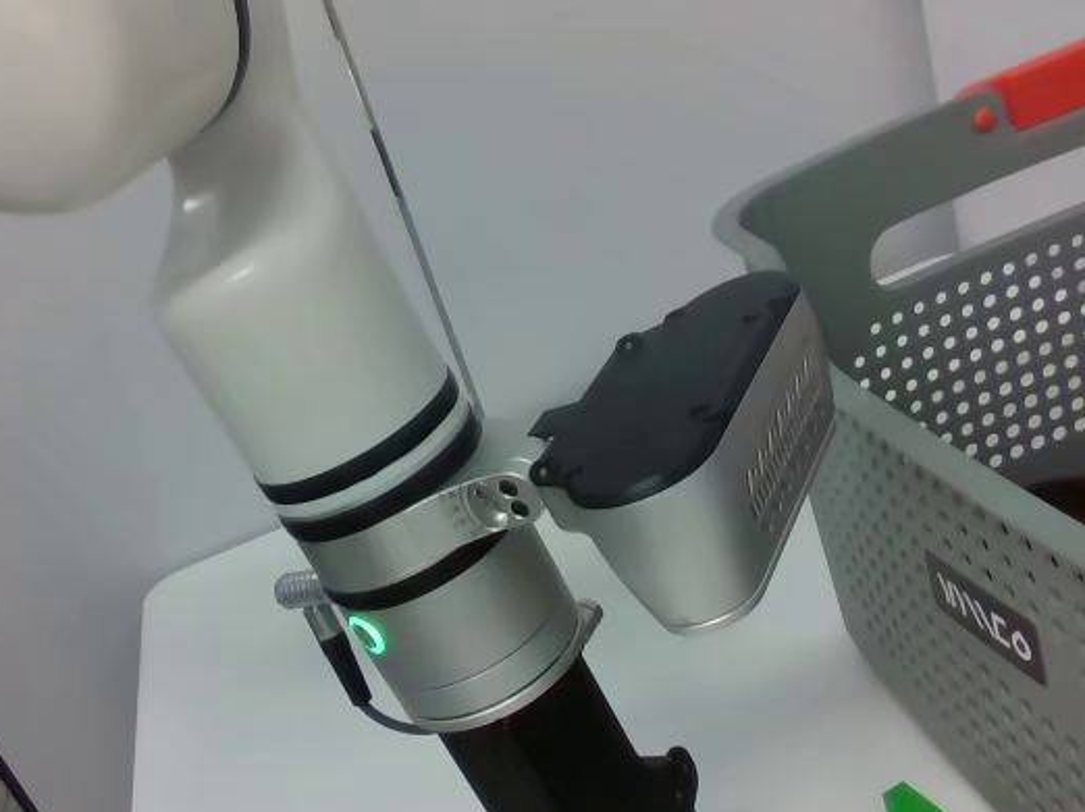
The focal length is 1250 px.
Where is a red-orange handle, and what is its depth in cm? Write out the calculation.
Pixel: (1040, 92)
Edge pixels: (1022, 66), (1044, 122)
Apparent size = √((1044 - 1022)² + (122 - 66)²) = 60 px
True size ≈ 2.3 cm
Depth = focal length · true size / apparent size = 1250 · 2.3 / 60 = 47.9 cm
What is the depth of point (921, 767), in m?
0.46
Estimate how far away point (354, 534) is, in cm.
31.0
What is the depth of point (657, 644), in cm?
57.3
